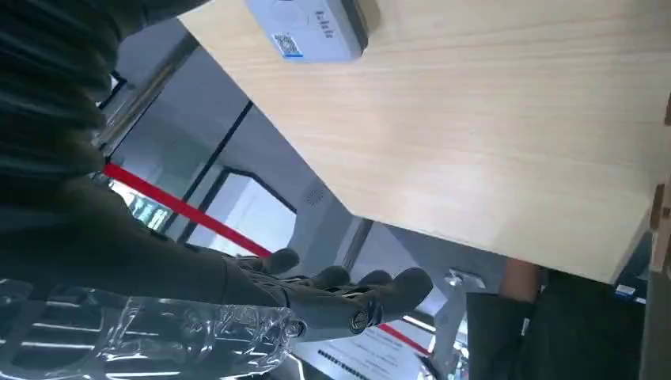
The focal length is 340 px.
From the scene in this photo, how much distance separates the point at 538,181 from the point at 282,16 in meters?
0.275

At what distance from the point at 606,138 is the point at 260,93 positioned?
1.191ft

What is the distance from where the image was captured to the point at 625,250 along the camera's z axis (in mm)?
355

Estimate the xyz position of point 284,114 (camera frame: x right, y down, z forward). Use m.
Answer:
(-0.069, -0.105, 0.459)

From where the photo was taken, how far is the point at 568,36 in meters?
0.199

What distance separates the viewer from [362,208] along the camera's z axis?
0.651 meters

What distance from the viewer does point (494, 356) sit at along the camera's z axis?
623 mm

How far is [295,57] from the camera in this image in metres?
0.293

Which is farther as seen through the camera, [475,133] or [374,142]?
[374,142]

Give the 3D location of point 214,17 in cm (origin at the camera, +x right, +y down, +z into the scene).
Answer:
(-12.3, -17.7, 34.2)

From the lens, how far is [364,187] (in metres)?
0.551

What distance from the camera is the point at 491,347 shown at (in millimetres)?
630

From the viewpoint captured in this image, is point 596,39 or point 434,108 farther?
point 434,108

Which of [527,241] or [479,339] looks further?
[479,339]

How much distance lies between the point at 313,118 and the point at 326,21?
190mm

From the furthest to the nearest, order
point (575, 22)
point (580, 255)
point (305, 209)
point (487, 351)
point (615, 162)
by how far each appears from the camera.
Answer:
point (305, 209) > point (487, 351) > point (580, 255) > point (615, 162) > point (575, 22)

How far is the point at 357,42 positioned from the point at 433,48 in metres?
0.057

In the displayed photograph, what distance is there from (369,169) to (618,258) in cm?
30.5

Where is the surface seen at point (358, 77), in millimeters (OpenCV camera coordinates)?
(22, -109, 322)

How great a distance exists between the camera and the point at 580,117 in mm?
243

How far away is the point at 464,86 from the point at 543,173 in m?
0.120

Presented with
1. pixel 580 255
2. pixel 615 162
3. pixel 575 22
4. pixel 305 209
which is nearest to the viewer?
pixel 575 22

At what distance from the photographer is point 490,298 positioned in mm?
662
